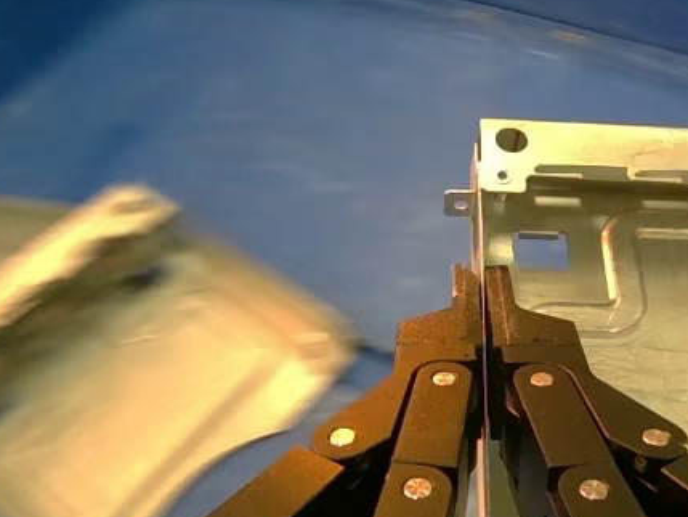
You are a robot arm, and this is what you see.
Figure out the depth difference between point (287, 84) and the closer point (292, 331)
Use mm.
110 mm.
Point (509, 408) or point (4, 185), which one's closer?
Point (509, 408).
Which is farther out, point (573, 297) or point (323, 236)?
Point (323, 236).
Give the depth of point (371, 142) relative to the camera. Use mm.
377 mm.
